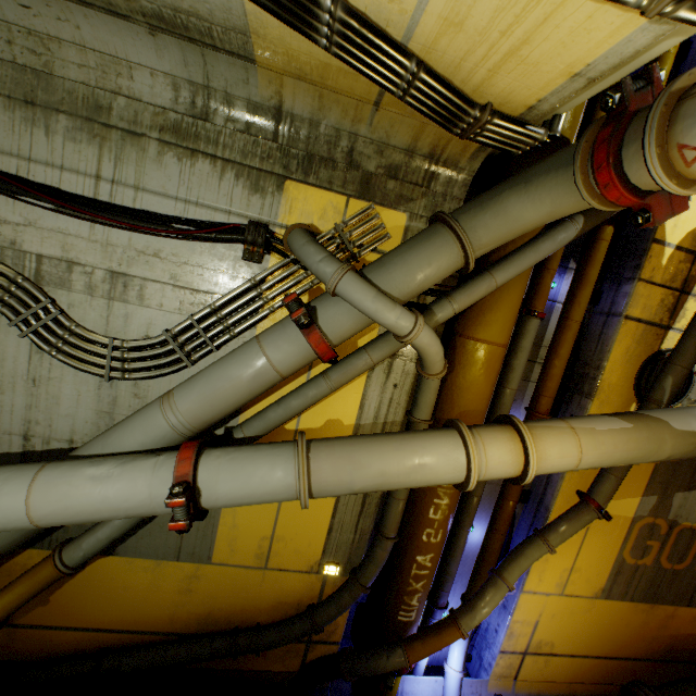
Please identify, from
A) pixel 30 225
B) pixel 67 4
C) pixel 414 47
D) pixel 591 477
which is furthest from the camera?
pixel 591 477

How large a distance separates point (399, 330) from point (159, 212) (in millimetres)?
2586

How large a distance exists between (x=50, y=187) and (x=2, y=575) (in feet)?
13.9

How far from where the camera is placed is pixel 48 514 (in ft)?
8.52

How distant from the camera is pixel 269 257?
360cm

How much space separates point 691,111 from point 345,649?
19.3 ft

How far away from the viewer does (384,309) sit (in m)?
2.92

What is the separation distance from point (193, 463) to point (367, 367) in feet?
5.90

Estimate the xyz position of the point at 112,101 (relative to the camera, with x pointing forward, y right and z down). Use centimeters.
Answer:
(315, -213, -223)

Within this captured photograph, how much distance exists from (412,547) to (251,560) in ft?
6.53

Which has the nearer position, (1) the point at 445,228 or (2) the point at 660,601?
(1) the point at 445,228

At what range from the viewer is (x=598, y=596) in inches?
205

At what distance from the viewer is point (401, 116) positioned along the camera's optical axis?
10.3 feet

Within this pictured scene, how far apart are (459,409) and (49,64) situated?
509cm

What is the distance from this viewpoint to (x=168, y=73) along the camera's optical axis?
3.08 meters

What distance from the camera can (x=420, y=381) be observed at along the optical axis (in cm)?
377

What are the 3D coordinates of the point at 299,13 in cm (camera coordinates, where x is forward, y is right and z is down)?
(207, -29, -199)

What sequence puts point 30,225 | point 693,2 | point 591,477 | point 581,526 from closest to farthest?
point 693,2
point 30,225
point 581,526
point 591,477

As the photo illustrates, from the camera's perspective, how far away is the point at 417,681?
198 inches

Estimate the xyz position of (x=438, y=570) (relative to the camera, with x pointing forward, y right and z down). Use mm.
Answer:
(4891, 1276, 3125)

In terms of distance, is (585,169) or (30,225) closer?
(585,169)

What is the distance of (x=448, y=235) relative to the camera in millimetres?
3090
